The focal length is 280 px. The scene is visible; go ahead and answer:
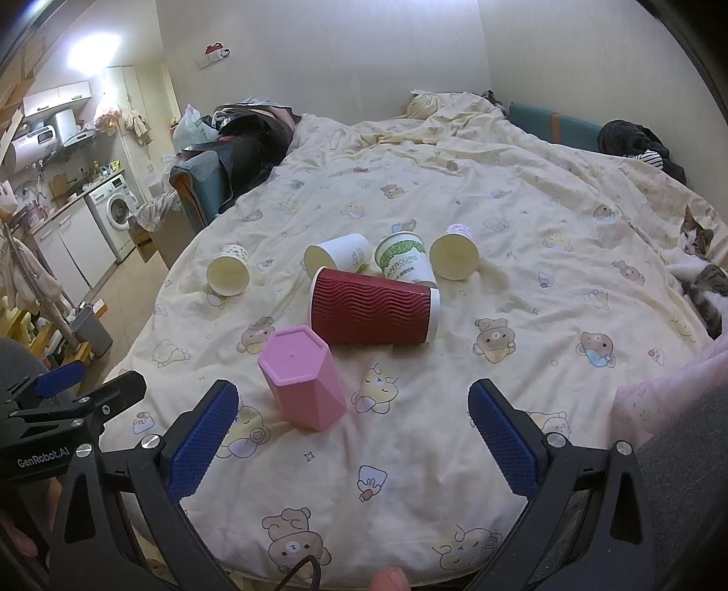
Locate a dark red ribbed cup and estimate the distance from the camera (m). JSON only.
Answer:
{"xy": [373, 307], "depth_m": 0.274}

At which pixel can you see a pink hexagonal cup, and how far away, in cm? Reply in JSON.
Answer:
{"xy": [302, 379], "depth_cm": 18.3}

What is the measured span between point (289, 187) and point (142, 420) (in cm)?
64.0

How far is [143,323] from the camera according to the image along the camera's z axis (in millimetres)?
1257

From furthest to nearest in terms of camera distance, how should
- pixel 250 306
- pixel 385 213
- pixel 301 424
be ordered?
pixel 385 213
pixel 250 306
pixel 301 424

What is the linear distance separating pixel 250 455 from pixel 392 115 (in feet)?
5.86

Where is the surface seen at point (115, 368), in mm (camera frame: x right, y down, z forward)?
(-373, 104, 313)

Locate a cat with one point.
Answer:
(701, 272)

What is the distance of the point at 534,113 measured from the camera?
37.78 inches

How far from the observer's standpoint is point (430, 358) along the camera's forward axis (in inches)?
11.24

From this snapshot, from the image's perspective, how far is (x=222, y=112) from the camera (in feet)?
3.68

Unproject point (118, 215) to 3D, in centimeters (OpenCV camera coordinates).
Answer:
(-239.0, -89.2, 200.6)

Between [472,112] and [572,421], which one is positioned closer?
[572,421]

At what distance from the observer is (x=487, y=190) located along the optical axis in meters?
0.56

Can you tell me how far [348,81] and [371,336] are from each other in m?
1.68

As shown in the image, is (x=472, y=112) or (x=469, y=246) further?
(x=472, y=112)

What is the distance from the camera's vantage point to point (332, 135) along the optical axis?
1104 mm

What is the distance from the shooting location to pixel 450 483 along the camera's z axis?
179 millimetres

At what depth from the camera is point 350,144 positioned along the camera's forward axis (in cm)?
110.7

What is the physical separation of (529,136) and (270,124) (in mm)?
1108

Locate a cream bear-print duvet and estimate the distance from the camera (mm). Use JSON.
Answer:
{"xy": [500, 318], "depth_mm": 307}
